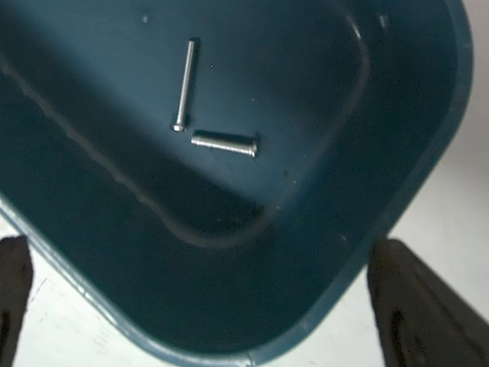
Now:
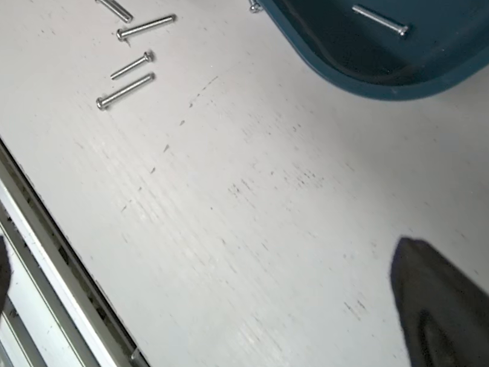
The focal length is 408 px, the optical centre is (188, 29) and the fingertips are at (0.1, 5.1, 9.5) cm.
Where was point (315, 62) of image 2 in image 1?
[146, 341]
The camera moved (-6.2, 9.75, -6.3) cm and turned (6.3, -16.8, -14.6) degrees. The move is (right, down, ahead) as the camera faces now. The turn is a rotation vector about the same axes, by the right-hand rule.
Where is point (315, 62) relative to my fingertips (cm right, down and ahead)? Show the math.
In image 1: (146, 341)
Lens distortion: small
With the camera's turn undone = (146, 341) rotated by (-6.3, 16.8, 14.6) degrees = (177, 405)
Disparity in y = 405 - 62 = 343 px
Pixels from centre = 405 - 29 = 376 px
Depth = (focal length * move down - pixels from centre * move ahead) / disparity = (408 * 9.75 - 376 * (-6.3)) / 343 = (3978 - (-2368.8)) / 343 = 6346.8 / 343 = 18.5 cm
Right of the camera = (x - centre x) * depth / focal length = (315 - 188) * 18.5 / 408 = 5.8 cm
Down from the camera = (y - centre y) * depth / focal length = (62 - 29) * 18.5 / 408 = 1.5 cm
Offset = (right, down, depth) - fingertips = (5.8, 1.5, 18.5) - (0.1, 5.1, 9.5) = (5.7, -3.6, 9.0) cm
Would the fingertips close on that exact spot? no
